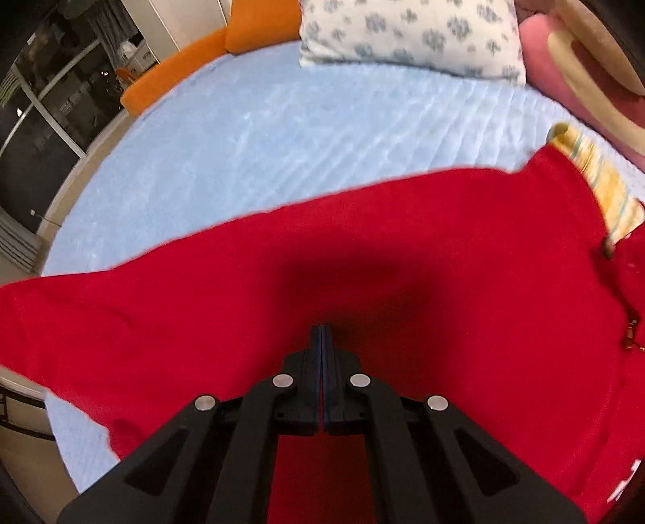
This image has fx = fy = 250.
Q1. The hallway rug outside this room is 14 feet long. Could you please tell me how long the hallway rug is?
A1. The hallway rug is 14 feet long.

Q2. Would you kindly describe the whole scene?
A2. A red garment with a yellow striped part near its collar is spread out on a bed with a pale blue quilted cover. A patterned white pillow and a pink and cream item sit at the far end, with an orange padded edge to the left. A black gripper reaches in from the bottom of the view.

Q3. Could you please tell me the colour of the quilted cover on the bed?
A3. The quilted cover is pale blue.

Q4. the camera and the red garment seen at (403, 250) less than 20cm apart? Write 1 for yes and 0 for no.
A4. 1

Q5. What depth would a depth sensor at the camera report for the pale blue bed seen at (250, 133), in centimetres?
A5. 25.5cm

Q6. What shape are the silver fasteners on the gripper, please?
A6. Small and round

